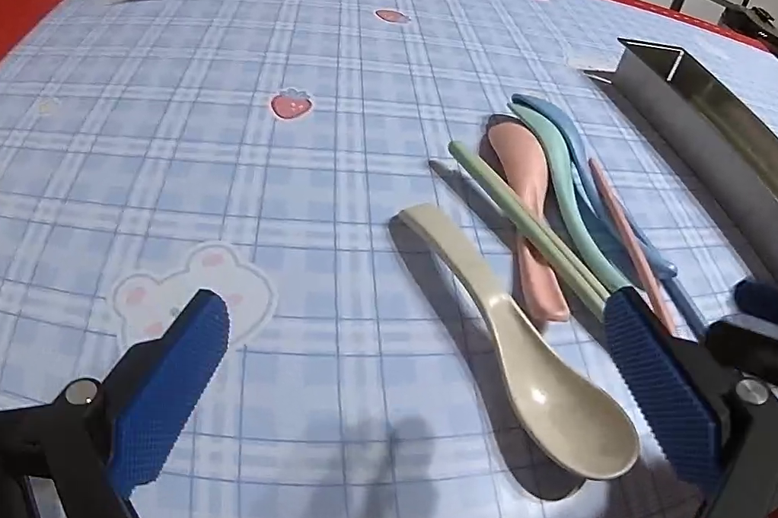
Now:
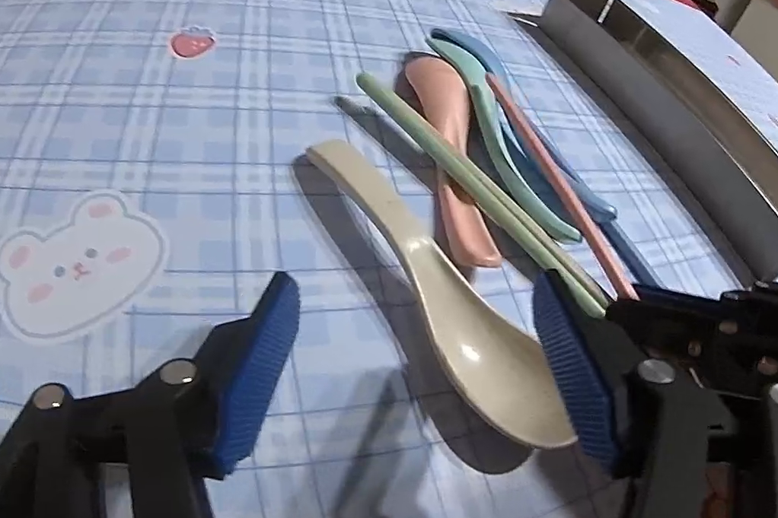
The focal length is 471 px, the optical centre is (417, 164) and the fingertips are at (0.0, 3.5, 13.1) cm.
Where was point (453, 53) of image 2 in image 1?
[532, 118]
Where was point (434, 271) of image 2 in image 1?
[510, 324]
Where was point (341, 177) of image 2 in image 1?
[430, 237]
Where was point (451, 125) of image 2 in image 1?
[529, 188]
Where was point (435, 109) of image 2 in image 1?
[516, 173]
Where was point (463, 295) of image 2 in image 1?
[535, 345]
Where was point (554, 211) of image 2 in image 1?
[620, 270]
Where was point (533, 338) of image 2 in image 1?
[593, 385]
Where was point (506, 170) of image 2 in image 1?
[577, 231]
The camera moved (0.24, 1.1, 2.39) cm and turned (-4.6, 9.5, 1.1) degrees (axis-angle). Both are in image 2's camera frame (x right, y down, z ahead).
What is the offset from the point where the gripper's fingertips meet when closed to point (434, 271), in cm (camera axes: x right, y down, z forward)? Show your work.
Same point in image 1: (510, 324)
Lens distortion: small
Corrected for the turn = (510, 324) rotated by (4.6, -9.5, -1.1) degrees = (432, 279)
Disparity in y = 279 - 271 = 8 px, too small to triangulate
Depth by eye: about 15.6 cm
Right of the camera = (x - centre x) * depth / focal length = (434 - 417) * 15.6 / 471 = 0.6 cm
Down from the camera = (y - centre y) * depth / focal length = (271 - 164) * 15.6 / 471 = 3.5 cm
Offset = (right, down, depth) - fingertips = (0.6, 3.5, 15.6) - (0.0, 3.5, 13.1) = (0.6, 0.0, 2.5) cm
Between the fingers? no
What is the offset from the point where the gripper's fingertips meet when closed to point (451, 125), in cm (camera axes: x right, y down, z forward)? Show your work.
Same point in image 1: (529, 188)
Lens distortion: small
Corrected for the turn = (529, 188) rotated by (4.6, -9.5, -1.1) degrees = (449, 149)
Disparity in y = 149 - 125 = 24 px
Pixels from centre = 149 - 164 = -15 px
Depth = (focal length * move down - pixels from centre * move ahead) / disparity = (471 * 1.1 - (-15) * 2.39) / 24 = (518.1 - (-35.85)) / 24 = 553.95 / 24 = 23.1 cm
Right of the camera = (x - centre x) * depth / focal length = (451 - 417) * 23.1 / 471 = 1.7 cm
Down from the camera = (y - centre y) * depth / focal length = (125 - 164) * 23.1 / 471 = -1.9 cm
Offset = (right, down, depth) - fingertips = (1.7, -1.9, 23.1) - (0.0, 3.5, 13.1) = (1.7, -5.4, 10.0) cm
Between the fingers? no
